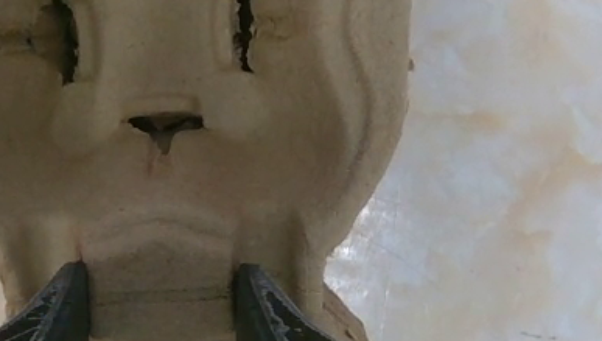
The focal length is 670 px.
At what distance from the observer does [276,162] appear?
15.8 centimetres

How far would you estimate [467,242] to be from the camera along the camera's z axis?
23.9cm

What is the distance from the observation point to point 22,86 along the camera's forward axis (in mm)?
152

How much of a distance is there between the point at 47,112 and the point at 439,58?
12.7 cm

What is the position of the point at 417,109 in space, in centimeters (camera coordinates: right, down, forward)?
(3.7, -2.0, 22.9)

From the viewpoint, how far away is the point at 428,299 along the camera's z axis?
240 millimetres

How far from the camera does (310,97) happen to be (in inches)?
5.93

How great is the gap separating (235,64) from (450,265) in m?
0.11

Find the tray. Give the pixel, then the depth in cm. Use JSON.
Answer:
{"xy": [145, 38], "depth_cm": 17.3}

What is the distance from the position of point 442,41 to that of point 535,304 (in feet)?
0.32

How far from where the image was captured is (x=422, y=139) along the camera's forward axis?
23.1cm

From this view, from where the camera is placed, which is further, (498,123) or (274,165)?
(498,123)

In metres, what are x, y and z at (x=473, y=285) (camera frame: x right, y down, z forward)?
(0.057, 0.039, 0.242)

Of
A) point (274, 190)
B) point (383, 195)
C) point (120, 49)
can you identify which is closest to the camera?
point (274, 190)

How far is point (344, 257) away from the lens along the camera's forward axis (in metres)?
0.23

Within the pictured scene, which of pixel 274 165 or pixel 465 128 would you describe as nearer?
pixel 274 165

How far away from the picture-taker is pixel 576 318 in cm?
24.9
